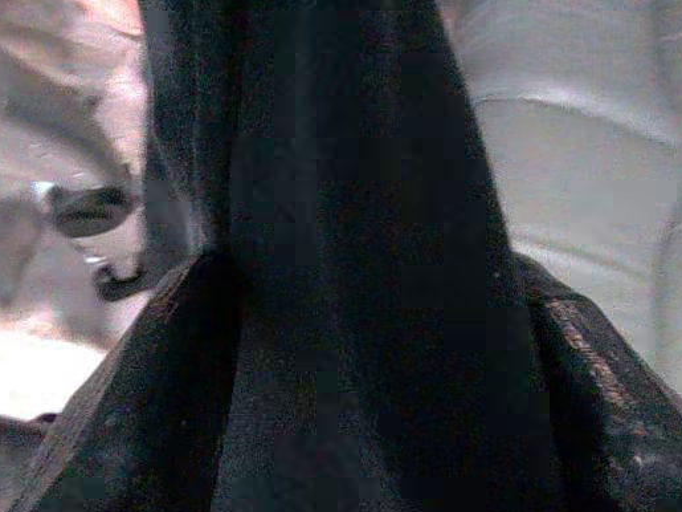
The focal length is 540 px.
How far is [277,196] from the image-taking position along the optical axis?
0.08 meters

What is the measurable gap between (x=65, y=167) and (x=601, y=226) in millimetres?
501

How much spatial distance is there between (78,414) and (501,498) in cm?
5.0

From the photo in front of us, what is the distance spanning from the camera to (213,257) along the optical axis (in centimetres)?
8.5

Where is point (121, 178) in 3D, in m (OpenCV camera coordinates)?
(-0.231, -0.081, 0.544)

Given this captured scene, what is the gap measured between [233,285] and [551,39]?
0.62 meters

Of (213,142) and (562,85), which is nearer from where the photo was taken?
(213,142)

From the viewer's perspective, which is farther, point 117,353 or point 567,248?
point 567,248

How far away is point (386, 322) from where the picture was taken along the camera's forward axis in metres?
0.07

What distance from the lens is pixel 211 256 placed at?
8.5 cm

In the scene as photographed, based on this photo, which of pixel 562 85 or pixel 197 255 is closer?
pixel 197 255

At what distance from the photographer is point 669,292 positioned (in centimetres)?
52.0

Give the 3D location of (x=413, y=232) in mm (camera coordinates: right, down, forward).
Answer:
(9, -3, 65)

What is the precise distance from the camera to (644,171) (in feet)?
1.82

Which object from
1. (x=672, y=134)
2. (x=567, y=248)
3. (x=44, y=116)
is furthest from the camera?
(x=672, y=134)

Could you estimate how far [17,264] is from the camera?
33.86 inches

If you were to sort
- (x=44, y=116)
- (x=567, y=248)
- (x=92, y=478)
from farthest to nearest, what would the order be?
(x=567, y=248) > (x=44, y=116) > (x=92, y=478)

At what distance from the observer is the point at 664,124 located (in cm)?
58.4

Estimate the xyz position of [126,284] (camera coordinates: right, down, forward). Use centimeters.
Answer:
(-33.3, 4.5, 80.7)

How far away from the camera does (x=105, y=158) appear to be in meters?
0.51

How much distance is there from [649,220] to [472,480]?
1.848 ft

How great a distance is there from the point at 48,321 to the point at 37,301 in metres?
0.04

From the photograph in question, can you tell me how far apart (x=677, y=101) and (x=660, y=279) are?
222mm
